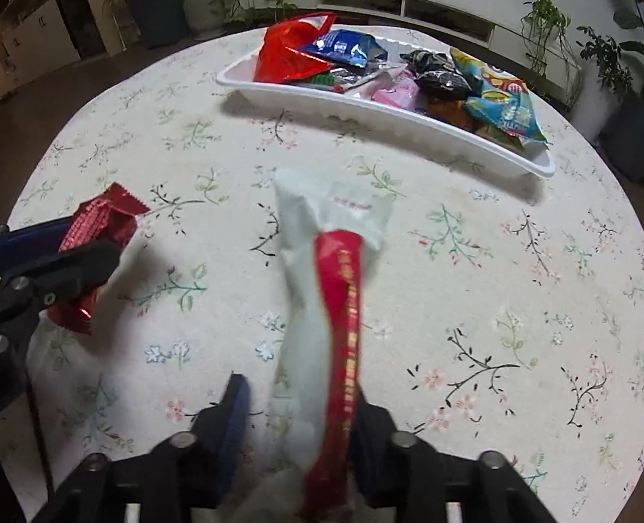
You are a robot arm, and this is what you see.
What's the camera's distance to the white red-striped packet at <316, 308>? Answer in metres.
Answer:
0.11
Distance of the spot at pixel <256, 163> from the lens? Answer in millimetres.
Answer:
191
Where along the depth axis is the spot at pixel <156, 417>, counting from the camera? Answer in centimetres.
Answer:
11
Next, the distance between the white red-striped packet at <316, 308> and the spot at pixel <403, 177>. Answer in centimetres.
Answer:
12
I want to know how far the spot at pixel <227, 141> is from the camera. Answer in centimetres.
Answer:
21
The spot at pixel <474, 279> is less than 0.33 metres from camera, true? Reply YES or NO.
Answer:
YES
